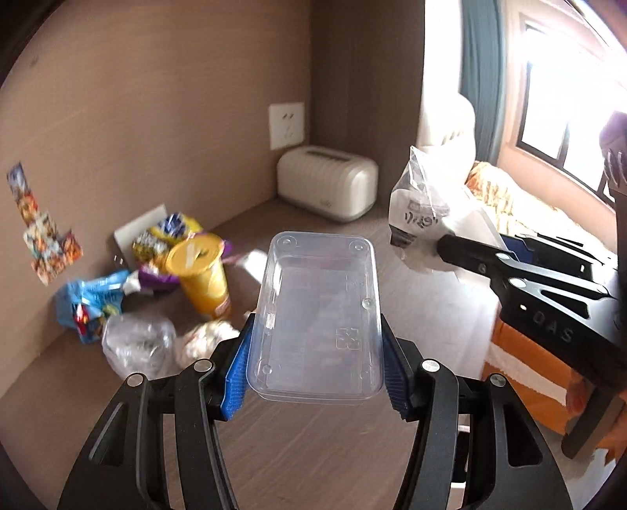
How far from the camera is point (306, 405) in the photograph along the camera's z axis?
182 mm

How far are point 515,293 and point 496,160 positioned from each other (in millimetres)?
2363

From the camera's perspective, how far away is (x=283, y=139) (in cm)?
40.2

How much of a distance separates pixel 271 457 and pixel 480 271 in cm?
19.8

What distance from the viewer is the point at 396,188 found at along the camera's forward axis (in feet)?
0.51

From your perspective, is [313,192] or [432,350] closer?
[432,350]

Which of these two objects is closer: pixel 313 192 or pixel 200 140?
pixel 200 140

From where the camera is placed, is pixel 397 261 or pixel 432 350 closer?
pixel 432 350

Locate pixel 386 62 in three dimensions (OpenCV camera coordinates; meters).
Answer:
(0.117, -0.320, 0.271)

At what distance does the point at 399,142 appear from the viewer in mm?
346

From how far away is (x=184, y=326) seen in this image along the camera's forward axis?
0.24 meters

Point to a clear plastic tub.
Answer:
[318, 314]

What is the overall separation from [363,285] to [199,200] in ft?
1.02

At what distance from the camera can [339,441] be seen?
15.6cm

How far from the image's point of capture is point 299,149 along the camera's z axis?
420 millimetres

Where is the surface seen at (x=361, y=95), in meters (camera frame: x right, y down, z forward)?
(0.084, -0.288, 0.336)

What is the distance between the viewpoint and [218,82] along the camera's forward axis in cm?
25.5

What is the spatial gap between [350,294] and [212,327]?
5.51 inches

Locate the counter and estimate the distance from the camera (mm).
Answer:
(314, 451), 150 mm
